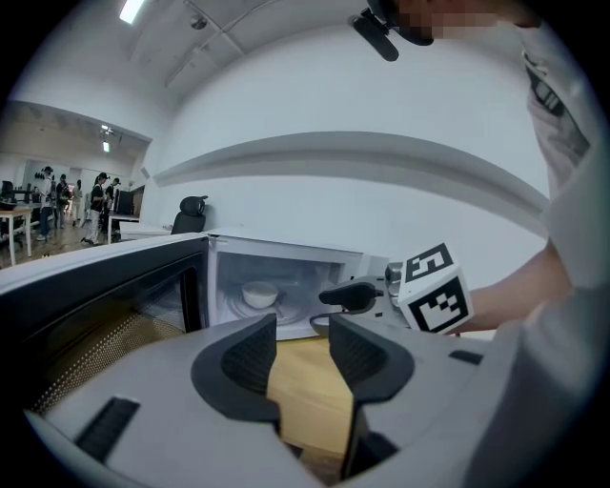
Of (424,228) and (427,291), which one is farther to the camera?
(424,228)

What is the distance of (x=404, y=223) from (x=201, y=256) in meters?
0.752

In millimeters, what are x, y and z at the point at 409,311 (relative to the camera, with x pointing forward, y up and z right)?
(104, -60, 93)

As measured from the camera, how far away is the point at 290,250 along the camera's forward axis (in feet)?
0.926

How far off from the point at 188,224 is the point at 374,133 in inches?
52.83

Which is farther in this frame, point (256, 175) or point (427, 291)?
point (256, 175)

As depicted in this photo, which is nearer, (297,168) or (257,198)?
(297,168)

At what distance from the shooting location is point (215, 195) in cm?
106.4

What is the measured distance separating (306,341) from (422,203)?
745 millimetres

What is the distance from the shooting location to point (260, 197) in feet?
2.903

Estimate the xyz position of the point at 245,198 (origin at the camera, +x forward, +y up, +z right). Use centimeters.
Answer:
(93.4, 31.6, -41.3)

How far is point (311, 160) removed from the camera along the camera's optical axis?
754 mm

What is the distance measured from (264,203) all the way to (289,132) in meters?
0.436

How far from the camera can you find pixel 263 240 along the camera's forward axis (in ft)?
0.856

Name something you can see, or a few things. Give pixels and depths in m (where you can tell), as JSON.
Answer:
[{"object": "bowl", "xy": [259, 294], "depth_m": 0.369}, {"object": "office", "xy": [57, 200]}]

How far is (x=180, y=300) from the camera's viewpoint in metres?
0.160

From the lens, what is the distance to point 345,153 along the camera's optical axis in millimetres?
681

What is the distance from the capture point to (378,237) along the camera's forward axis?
64.0 cm
